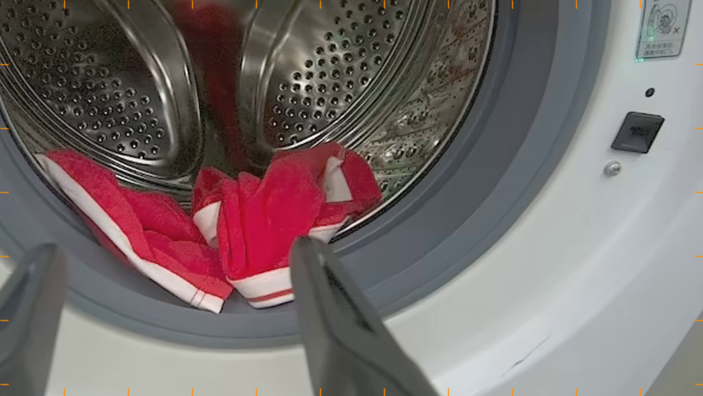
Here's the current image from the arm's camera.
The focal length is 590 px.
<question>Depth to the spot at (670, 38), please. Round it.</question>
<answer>Estimated at 32 cm.</answer>
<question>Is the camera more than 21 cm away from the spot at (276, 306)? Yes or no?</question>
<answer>yes</answer>
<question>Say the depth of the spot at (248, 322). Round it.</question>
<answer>That's 35 cm.</answer>
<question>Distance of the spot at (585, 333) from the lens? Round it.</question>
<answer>It's 39 cm away.</answer>
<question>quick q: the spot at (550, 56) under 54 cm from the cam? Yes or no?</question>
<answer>yes</answer>
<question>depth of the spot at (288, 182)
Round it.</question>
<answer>Roughly 40 cm from the viewpoint.</answer>
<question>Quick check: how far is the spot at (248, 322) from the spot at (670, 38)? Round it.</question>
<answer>About 26 cm.</answer>
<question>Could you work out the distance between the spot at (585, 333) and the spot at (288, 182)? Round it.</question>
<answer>Close to 20 cm.</answer>
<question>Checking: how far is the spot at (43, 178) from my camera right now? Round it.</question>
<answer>The spot at (43, 178) sits about 33 cm away.</answer>
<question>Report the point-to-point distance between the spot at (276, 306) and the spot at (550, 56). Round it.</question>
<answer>Approximately 20 cm.</answer>
